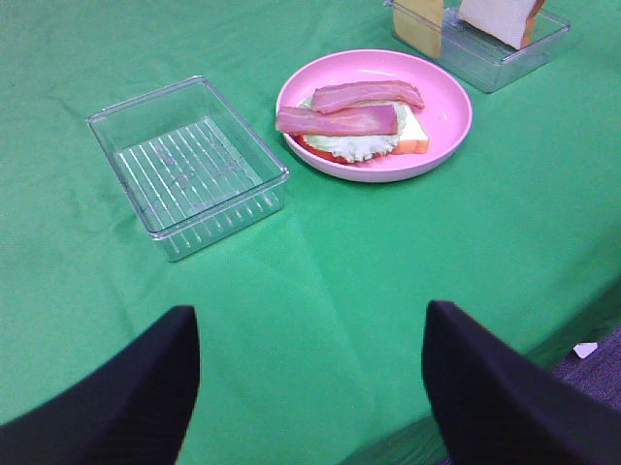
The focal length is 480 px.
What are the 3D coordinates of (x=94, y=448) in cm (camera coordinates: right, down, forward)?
(-2.9, 3.2, 6.4)

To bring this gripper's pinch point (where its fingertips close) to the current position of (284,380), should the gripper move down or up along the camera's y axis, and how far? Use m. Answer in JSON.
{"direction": "down", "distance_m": 0.095}

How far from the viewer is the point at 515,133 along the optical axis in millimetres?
533

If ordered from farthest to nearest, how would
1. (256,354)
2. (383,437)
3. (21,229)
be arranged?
1. (21,229)
2. (256,354)
3. (383,437)

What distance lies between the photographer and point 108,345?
1.256ft

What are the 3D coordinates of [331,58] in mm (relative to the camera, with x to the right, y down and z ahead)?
(27, -185, 581)

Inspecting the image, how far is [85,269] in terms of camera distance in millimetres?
430

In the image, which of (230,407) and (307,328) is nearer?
(230,407)

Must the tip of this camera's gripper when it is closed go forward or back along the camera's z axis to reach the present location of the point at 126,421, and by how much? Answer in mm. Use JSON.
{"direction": "back", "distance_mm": 44}

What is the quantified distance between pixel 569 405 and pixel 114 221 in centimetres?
45.3

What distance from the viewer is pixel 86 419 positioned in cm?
7.0

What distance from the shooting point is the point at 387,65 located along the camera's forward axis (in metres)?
0.586

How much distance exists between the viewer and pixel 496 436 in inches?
3.21

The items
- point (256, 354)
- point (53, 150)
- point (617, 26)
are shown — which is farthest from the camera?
point (617, 26)

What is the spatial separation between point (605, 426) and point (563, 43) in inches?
27.57

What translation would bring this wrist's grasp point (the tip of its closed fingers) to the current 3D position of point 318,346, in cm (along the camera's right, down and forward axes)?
(0.8, 7.5, 25.7)

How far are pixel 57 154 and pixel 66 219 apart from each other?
0.102 meters

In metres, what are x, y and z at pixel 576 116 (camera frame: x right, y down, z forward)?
(0.305, -0.108, 0.549)

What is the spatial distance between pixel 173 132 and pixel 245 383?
12.16 inches

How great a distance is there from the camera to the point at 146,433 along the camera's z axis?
0.279 feet

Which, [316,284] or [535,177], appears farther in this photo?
[535,177]

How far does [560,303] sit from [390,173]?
183 mm

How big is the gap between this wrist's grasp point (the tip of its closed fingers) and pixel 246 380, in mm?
263

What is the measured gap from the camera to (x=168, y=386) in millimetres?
97

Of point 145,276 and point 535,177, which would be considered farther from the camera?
point 535,177

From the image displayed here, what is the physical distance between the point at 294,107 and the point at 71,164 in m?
0.248

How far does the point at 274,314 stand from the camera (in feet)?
1.300
